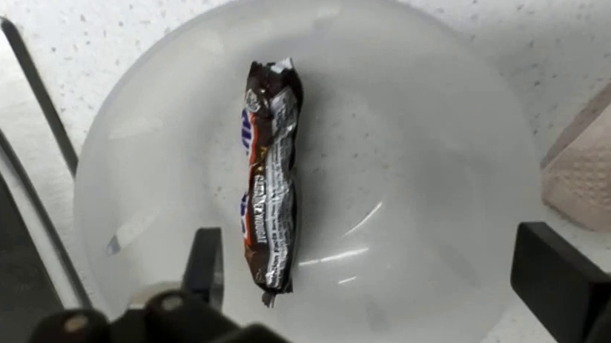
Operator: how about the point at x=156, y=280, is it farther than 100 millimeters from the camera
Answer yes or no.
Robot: yes
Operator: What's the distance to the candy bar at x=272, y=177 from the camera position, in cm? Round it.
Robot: ~29 centimeters
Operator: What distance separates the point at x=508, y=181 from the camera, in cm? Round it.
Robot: ~31 centimeters
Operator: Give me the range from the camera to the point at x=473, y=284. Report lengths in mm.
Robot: ~309 millimeters
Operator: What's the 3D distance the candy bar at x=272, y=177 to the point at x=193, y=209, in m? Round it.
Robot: ~0.05 meters
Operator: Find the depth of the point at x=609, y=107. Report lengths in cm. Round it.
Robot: ~31 centimeters
